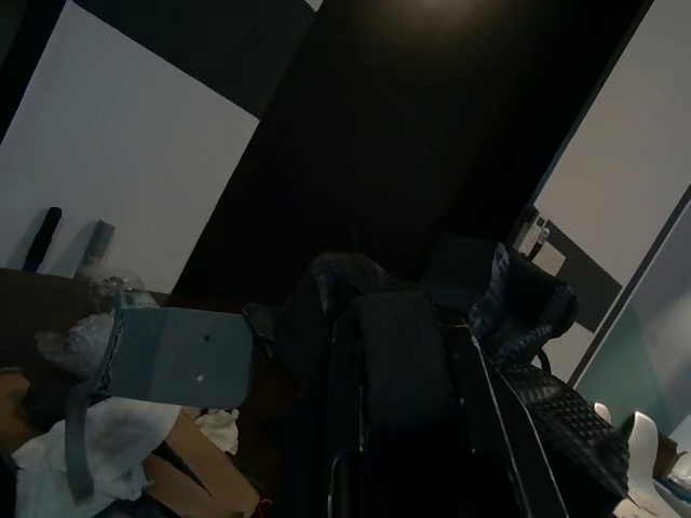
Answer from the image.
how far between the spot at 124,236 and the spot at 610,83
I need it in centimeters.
roughly 124.5 centimeters

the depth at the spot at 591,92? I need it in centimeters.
roughly 116.2 centimeters

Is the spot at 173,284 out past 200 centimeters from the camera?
no

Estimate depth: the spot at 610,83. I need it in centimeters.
roughly 116.0 centimeters

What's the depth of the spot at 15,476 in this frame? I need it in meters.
roughly 0.271 meters

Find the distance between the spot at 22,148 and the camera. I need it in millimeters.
roughly 672 millimeters

